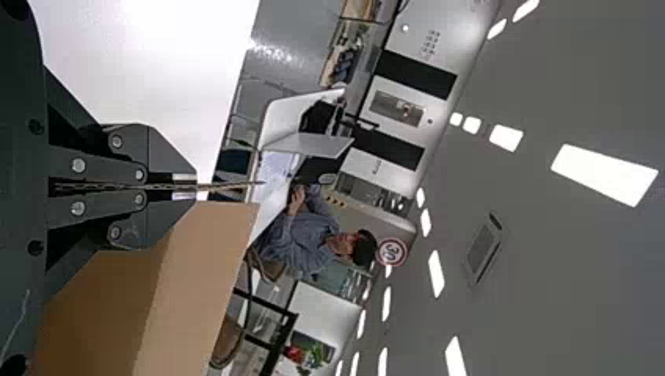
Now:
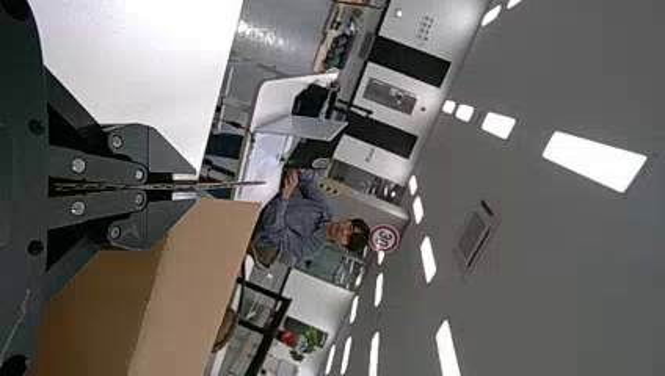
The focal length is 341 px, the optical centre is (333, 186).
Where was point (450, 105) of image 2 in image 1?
[458, 118]
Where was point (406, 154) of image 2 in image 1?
[413, 166]
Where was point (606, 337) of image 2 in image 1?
[622, 357]
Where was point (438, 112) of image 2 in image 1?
[445, 124]
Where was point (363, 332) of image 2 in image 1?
[370, 348]
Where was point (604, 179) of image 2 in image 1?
[614, 193]
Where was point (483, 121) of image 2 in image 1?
[491, 133]
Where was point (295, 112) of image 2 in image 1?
[302, 129]
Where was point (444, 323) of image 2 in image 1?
[453, 340]
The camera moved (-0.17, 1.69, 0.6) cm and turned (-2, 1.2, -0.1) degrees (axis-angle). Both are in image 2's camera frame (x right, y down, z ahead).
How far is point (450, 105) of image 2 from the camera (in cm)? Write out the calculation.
Same point in image 1: (458, 118)
Lens distortion: small
Corrected for the turn = (458, 118) rotated by (2, -1.2, 0.1) degrees = (451, 106)
Disparity in x = 451 - 450 = 1 px, too small to triangulate
Depth by eye: about 838.1 cm
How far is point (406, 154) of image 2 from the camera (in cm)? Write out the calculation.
Same point in image 1: (413, 166)
Lens distortion: small
Corrected for the turn = (413, 166) rotated by (2, -1.2, 0.1) degrees = (406, 154)
Disparity in x = 406 - 406 = 0 px, too small to triangulate
Depth by eye: about 966.8 cm
